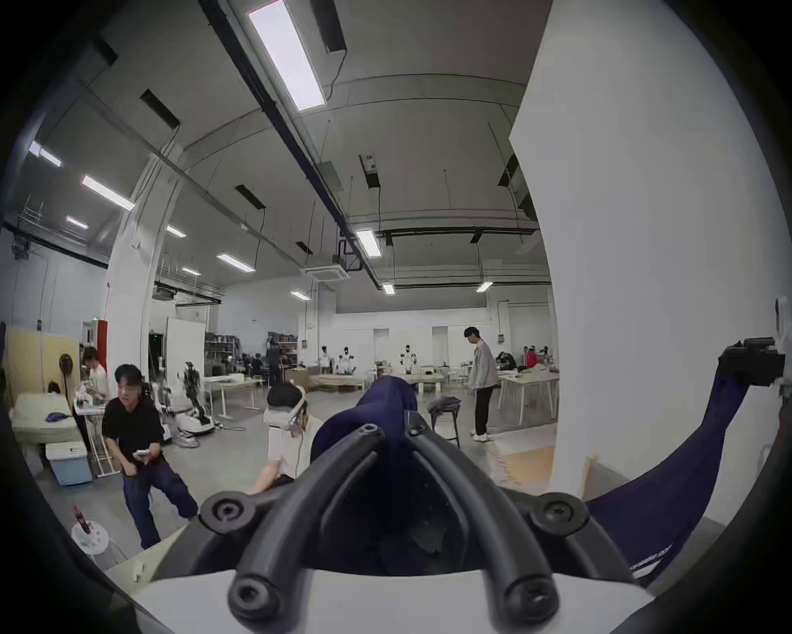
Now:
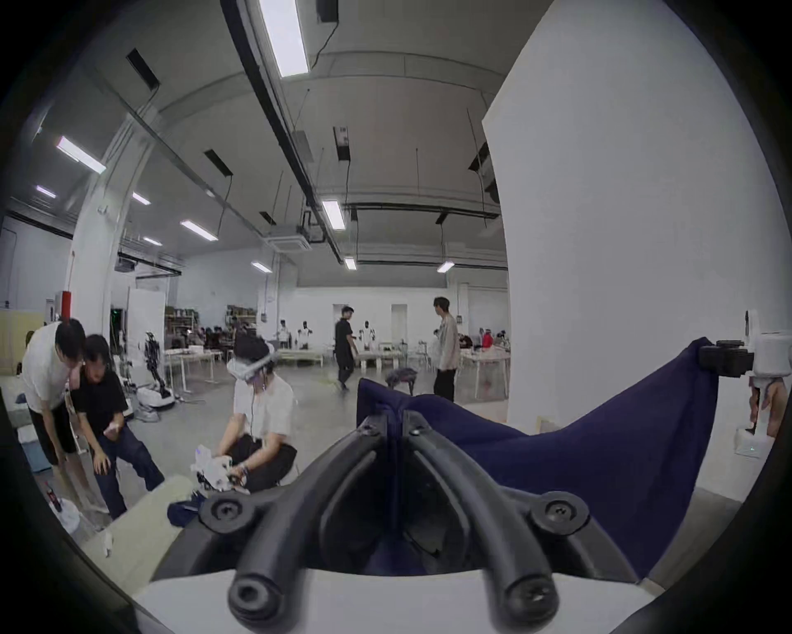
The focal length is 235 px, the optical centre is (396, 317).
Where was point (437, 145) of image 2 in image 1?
[464, 163]
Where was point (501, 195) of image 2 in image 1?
[539, 215]
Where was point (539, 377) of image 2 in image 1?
[589, 413]
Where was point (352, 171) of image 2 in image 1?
[382, 198]
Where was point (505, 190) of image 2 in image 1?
[543, 210]
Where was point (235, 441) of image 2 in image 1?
[273, 481]
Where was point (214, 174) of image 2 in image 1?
[247, 208]
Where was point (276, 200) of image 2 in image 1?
[310, 230]
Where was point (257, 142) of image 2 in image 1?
[286, 175]
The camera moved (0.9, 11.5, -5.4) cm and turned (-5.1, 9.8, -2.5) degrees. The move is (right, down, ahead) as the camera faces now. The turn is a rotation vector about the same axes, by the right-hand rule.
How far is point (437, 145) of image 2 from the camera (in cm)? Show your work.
In image 1: (464, 163)
Lens distortion: too large to triangulate
Depth by eye ~ 435.4 cm
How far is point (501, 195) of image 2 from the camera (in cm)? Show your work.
In image 1: (539, 215)
Lens distortion: too large to triangulate
Depth by eye ~ 145.2 cm
